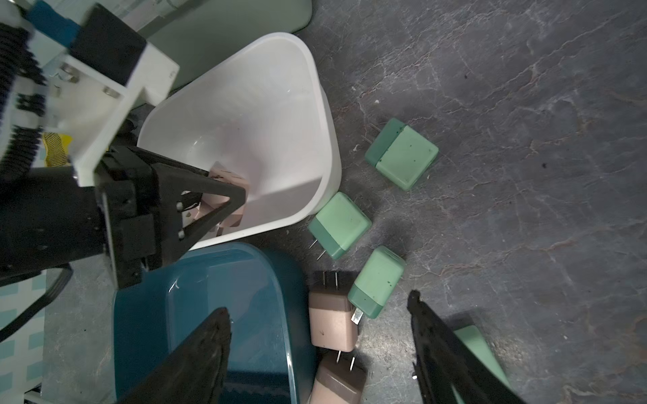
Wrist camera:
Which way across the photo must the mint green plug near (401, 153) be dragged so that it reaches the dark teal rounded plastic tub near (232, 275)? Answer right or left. left
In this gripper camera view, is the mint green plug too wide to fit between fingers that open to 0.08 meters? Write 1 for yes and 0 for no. 0
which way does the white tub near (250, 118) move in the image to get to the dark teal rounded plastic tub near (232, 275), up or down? down
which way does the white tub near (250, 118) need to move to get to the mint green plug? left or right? right
